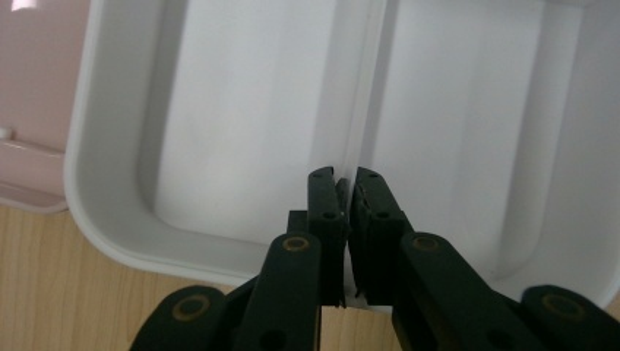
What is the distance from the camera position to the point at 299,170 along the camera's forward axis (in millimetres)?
176

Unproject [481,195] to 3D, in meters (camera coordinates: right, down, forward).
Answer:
(0.092, 0.010, 0.170)

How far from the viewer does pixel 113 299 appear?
245mm

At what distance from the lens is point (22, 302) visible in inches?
9.94

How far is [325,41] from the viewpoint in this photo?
0.186m

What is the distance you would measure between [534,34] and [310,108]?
0.443 ft

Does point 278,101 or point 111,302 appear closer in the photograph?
point 278,101

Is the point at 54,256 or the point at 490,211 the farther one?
the point at 54,256

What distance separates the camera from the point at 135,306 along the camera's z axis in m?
0.244

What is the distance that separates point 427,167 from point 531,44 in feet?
0.310

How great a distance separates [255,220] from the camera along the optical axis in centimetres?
17.2

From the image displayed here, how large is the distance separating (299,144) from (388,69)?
0.219 ft

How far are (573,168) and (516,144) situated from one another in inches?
1.16

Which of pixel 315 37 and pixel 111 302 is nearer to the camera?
pixel 315 37

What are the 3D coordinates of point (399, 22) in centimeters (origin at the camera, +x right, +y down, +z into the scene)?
(5.2, -8.9, 18.4)

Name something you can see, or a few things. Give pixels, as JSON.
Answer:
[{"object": "central divider", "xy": [361, 110]}]

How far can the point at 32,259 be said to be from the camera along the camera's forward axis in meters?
0.251

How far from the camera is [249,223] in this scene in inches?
6.77
